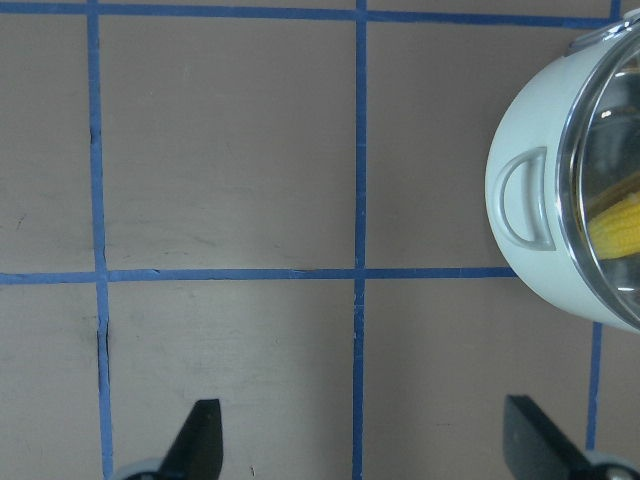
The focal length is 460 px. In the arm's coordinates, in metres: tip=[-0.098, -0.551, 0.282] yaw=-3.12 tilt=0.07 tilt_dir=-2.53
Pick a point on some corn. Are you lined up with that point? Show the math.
Corn: at (614, 229)
Going straight down, the gripper lands at: (319, 281)
Error right in the picture: about 0.228 m
Error up in the picture: about 0.051 m
Picture right, in the arm's axes = (cos(yaw), sin(yaw)) = (cos(-3.12), sin(-3.12)) = (-1.000, -0.022)
Picture up, in the arm's axes = (-sin(yaw), cos(yaw)) = (0.022, -1.000)
Move = error right * picture right + error up * picture up = 0.228 * (-1.000, -0.022) + 0.051 * (0.022, -1.000) = (-0.227, -0.056) m
New position = tip + move = (-0.098, -0.551) + (-0.227, -0.056) = (-0.325, -0.607) m
Length of the move = sqrt((-0.227)^2 + (-0.056)^2) = 0.234 m
Lined up (within 0.02 m)? 0.234 >= 0.02, so no
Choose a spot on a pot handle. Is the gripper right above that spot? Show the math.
Pot handle: at (534, 157)
Going straight down, the gripper lands at: (319, 281)
Error right in the picture: about 0.145 m
Error up in the picture: about 0.104 m
Picture right, in the arm's axes = (cos(yaw), sin(yaw)) = (cos(-3.12), sin(-3.12)) = (-1.000, -0.022)
Picture up, in the arm's axes = (-sin(yaw), cos(yaw)) = (0.022, -1.000)
Move = error right * picture right + error up * picture up = 0.145 * (-1.000, -0.022) + 0.104 * (0.022, -1.000) = (-0.143, -0.107) m
New position = tip + move = (-0.098, -0.551) + (-0.143, -0.107) = (-0.241, -0.658) m
Length of the move = sqrt((-0.143)^2 + (-0.107)^2) = 0.179 m
Lined up (within 0.02 m)? 0.179 >= 0.02, so no
